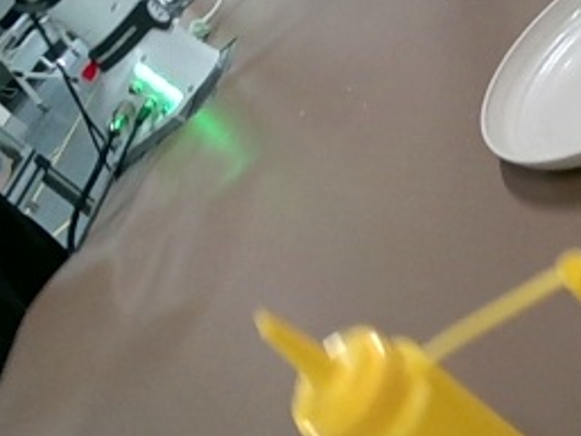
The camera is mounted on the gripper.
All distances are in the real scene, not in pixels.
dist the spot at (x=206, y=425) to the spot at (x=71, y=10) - 79 centimeters
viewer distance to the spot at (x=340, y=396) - 25 centimeters
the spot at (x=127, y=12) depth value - 128 centimeters
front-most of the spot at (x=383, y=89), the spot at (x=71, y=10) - the spot at (x=383, y=89)
